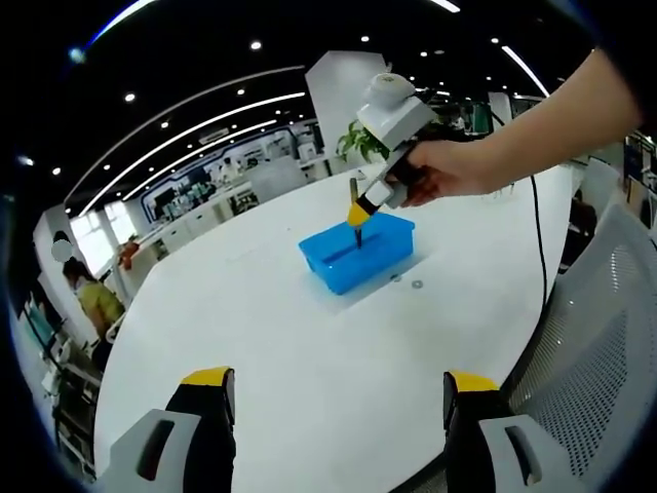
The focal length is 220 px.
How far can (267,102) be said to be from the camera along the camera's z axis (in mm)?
3414

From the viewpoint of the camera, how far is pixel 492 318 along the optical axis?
208 mm

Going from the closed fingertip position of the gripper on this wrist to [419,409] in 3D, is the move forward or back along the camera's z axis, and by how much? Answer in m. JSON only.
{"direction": "forward", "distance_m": 0.041}

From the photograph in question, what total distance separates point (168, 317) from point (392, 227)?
54.1 centimetres

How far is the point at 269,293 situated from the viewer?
36.8 centimetres

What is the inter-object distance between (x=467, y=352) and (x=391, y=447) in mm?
123

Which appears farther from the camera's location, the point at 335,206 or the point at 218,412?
the point at 335,206

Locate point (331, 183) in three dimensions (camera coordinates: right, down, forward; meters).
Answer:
(-0.050, -0.406, 1.014)

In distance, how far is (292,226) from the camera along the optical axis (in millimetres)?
619

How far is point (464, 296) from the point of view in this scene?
0.251 m

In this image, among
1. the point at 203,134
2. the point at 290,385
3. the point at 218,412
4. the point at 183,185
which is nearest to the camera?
the point at 218,412

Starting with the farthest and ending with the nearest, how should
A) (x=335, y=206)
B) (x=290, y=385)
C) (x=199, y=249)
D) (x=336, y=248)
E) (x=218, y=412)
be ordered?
(x=199, y=249), (x=335, y=206), (x=336, y=248), (x=290, y=385), (x=218, y=412)

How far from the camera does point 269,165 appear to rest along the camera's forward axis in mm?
1572

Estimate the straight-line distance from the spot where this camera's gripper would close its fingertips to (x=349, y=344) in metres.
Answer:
0.131

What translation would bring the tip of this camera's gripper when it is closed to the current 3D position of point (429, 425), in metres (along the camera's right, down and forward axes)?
(0.074, 0.082, 0.024)

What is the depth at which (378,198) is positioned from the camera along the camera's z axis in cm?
23.4

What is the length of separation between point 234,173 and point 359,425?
551.5 cm

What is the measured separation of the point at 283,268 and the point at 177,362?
282 millimetres

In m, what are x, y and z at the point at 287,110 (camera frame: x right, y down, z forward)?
(-1.200, -3.501, 3.853)

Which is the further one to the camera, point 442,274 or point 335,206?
point 335,206

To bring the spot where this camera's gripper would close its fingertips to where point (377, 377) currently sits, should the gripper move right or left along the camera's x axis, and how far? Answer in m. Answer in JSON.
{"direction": "right", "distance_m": 0.033}

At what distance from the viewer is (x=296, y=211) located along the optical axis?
747 millimetres

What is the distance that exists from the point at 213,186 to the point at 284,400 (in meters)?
5.483

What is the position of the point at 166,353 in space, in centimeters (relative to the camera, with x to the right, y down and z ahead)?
(-33.0, 16.7, 28.5)

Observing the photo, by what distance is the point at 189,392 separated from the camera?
0.067 m

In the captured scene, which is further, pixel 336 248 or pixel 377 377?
pixel 336 248

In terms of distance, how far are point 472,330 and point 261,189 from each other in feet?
5.605
